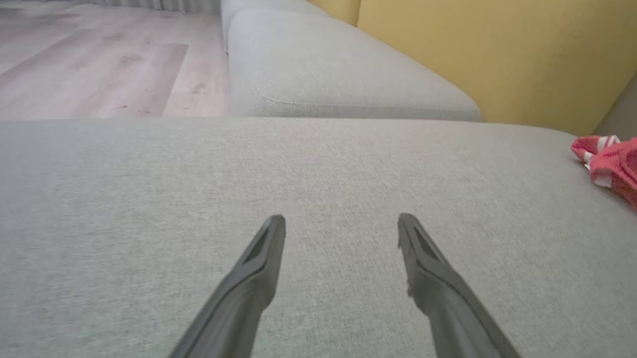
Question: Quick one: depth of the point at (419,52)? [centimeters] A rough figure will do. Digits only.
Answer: 97

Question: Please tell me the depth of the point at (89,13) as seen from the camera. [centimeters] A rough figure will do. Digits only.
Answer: 252

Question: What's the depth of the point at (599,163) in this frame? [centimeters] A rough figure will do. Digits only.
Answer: 30

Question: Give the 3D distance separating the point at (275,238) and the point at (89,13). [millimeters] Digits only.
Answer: 3394

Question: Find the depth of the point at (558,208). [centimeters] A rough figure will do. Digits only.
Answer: 25

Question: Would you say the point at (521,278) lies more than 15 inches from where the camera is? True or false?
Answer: false

